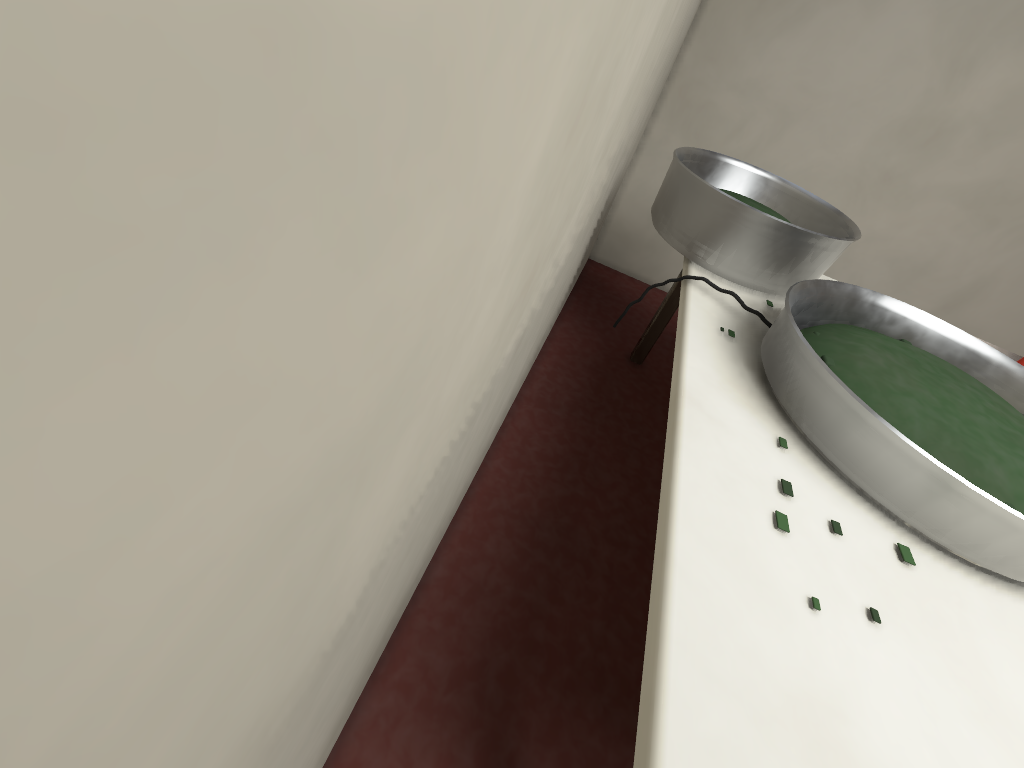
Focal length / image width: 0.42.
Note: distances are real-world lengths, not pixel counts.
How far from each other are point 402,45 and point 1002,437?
1.43 m

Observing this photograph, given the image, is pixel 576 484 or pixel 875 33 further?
pixel 875 33

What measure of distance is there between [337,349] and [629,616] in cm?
144.4

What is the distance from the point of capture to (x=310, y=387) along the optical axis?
181 millimetres

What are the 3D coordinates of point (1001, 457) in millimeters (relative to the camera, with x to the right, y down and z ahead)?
(1027, 154, 937)

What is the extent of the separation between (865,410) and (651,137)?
7.289ft

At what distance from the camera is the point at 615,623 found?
1335 millimetres

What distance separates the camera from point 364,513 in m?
0.35

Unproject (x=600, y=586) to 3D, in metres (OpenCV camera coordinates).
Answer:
(0.278, 0.637, 1.404)

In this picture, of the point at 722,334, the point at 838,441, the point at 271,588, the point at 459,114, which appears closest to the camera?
the point at 459,114

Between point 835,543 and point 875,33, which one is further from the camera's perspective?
point 875,33

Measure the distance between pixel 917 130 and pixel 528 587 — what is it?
2.79 meters

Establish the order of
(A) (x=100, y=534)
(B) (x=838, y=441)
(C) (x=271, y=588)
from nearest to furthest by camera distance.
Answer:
1. (A) (x=100, y=534)
2. (C) (x=271, y=588)
3. (B) (x=838, y=441)

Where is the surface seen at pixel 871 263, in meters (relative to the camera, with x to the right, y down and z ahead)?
(2.056, -0.689, 2.555)

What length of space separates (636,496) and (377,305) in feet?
5.43

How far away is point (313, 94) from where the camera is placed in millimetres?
115

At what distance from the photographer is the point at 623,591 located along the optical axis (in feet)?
4.64

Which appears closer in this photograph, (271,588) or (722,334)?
(271,588)

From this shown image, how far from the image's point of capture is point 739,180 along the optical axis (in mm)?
1933

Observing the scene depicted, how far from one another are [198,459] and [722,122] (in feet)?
9.65

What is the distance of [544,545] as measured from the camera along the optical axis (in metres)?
1.45

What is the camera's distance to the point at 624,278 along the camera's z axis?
3.01 meters

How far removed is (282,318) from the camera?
0.472ft
